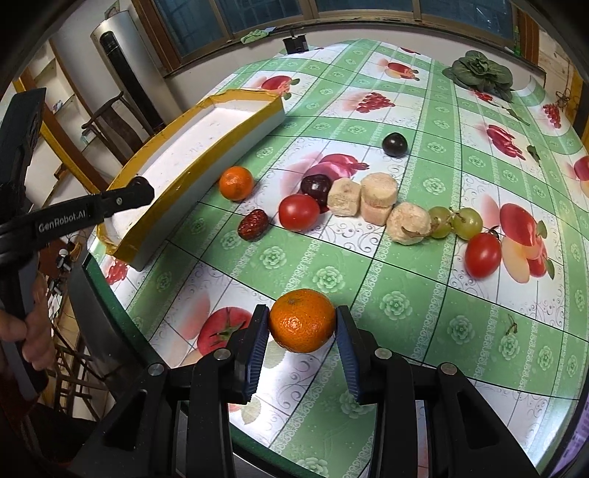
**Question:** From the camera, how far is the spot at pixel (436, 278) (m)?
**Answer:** The depth is 0.143 metres.

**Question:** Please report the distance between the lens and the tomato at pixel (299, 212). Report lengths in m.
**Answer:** Depth: 0.170 metres.

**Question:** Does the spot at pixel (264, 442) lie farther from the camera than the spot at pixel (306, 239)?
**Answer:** No

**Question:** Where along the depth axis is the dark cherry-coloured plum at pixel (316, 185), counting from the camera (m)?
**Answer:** Roughly 0.183 metres from the viewpoint.

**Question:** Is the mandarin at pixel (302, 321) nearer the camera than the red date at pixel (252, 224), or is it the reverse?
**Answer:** Looks like the mandarin.

